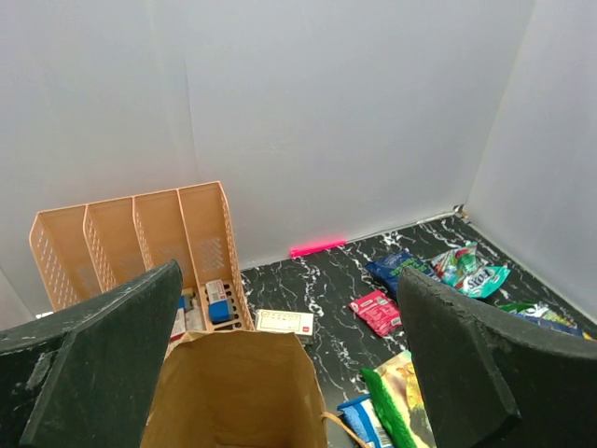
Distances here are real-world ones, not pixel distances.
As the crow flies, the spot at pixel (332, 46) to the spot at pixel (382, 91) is 16.3 cm.
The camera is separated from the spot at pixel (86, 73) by 59.2 cm.
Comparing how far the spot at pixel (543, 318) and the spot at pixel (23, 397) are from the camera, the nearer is the spot at pixel (23, 397).
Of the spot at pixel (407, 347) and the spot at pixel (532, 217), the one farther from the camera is the spot at pixel (532, 217).
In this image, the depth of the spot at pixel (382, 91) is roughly 80.7 cm.
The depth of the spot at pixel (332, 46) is 71.4 cm.
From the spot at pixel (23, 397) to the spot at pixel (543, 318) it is 86.0 cm.
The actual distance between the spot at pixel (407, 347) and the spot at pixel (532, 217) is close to 49.4 cm.
